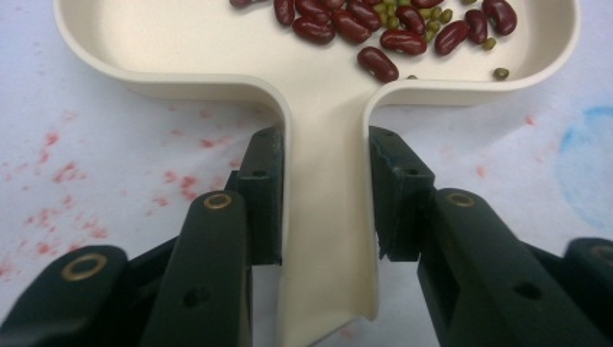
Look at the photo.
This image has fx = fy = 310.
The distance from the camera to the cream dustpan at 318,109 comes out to 4.2 inches.
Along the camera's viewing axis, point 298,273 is 3.8 inches out.
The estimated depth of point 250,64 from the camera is 4.3 inches.
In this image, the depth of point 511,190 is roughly 4.5 inches.
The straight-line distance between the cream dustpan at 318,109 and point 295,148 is 0.6 inches.
